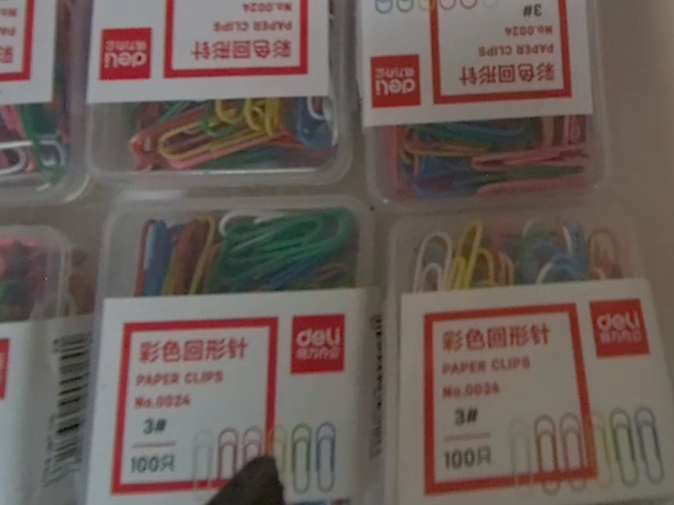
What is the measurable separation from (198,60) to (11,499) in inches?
3.23

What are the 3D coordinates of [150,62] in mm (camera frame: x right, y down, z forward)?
(-37, -38, 143)

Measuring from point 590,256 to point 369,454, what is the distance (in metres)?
0.056

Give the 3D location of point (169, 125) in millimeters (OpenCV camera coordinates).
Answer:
(-33, -25, 143)

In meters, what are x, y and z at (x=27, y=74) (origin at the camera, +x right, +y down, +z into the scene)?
(-0.061, -0.036, 0.149)

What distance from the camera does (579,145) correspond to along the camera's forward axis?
12.5 cm

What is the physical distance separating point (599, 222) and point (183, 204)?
0.281 ft

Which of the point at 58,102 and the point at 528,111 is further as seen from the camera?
the point at 58,102

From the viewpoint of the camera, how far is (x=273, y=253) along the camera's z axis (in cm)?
13.8

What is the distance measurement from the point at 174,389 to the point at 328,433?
0.030m

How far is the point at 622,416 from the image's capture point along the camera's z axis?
0.115m

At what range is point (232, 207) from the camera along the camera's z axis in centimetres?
14.1

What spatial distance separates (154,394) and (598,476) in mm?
84

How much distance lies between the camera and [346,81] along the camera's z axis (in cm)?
13.5

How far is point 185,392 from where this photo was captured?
0.455ft

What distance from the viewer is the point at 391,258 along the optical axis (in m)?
0.133

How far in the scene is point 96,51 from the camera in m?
0.146

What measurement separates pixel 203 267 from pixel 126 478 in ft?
0.121

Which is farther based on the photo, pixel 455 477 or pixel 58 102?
pixel 58 102

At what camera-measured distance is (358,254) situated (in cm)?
13.5
